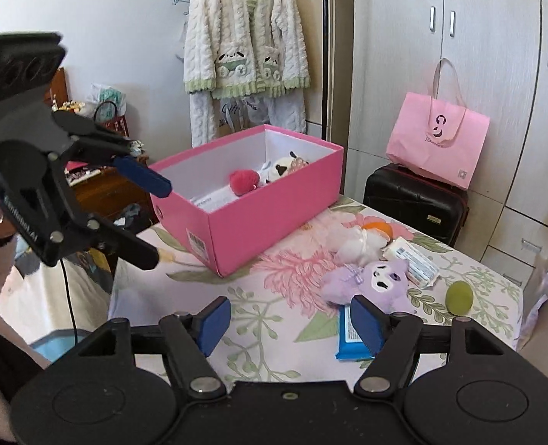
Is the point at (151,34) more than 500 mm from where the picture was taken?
yes
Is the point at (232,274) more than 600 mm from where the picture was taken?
no
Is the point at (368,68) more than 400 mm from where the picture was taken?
yes
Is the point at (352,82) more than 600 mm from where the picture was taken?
yes
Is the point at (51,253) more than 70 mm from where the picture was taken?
yes
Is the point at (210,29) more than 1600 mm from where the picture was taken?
no
